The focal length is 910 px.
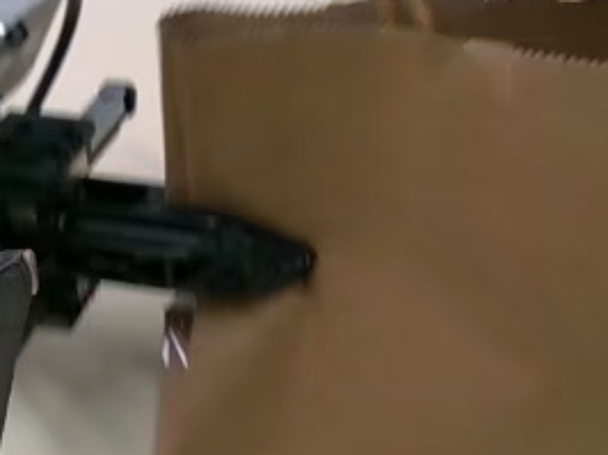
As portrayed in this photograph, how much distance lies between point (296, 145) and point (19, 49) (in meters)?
0.08

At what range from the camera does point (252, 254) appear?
0.25 meters

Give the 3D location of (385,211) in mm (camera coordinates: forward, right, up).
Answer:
(239, 21, 4)

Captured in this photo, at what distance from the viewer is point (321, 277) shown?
0.840 ft

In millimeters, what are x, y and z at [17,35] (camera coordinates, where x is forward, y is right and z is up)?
(224, -73, 49)

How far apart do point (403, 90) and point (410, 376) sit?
83 mm

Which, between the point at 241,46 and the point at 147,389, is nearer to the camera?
the point at 241,46

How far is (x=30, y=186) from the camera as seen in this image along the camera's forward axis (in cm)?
24.7

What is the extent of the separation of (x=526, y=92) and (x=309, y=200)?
6.6cm

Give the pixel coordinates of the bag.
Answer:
[524,268]

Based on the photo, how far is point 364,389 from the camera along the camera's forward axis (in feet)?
0.86

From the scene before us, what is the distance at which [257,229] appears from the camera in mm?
252

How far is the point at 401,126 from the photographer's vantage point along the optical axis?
0.740 feet

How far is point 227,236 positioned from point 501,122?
8.1 cm

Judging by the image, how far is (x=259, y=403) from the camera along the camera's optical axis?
273 mm

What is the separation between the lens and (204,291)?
0.847 ft

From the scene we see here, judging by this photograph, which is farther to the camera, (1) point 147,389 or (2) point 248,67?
(1) point 147,389
